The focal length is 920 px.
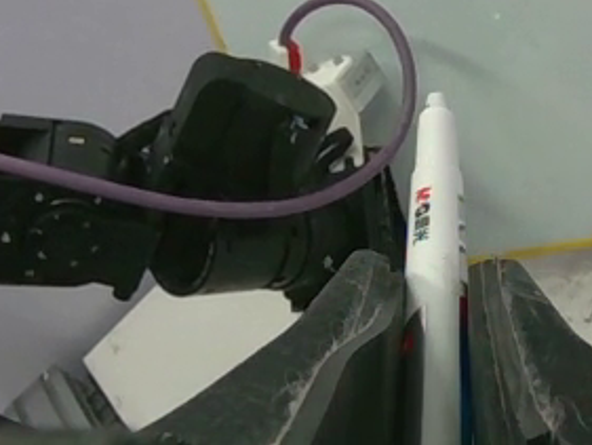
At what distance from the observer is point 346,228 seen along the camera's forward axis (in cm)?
51.7

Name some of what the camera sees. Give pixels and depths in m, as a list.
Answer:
- white marker (432,205): 0.157 m

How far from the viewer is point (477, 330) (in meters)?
0.118

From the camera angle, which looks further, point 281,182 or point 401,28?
point 401,28

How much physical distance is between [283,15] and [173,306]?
1.064ft

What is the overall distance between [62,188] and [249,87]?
10.0 centimetres

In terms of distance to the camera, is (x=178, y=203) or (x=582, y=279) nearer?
(x=178, y=203)

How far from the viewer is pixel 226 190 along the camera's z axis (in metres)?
0.458

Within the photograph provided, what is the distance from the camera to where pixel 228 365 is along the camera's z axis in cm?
71.8

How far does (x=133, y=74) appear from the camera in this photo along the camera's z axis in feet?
2.702

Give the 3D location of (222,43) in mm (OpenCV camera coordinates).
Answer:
(-47, -122, 630)

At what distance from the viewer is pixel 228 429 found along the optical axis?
79mm

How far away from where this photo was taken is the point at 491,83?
526mm

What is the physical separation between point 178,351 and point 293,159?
36.5 cm

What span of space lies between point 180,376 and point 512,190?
32.5 cm

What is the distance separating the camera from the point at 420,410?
11.1cm

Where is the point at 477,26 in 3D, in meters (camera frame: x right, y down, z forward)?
(0.105, -0.114, 0.516)

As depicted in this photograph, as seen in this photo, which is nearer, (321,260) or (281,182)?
(281,182)
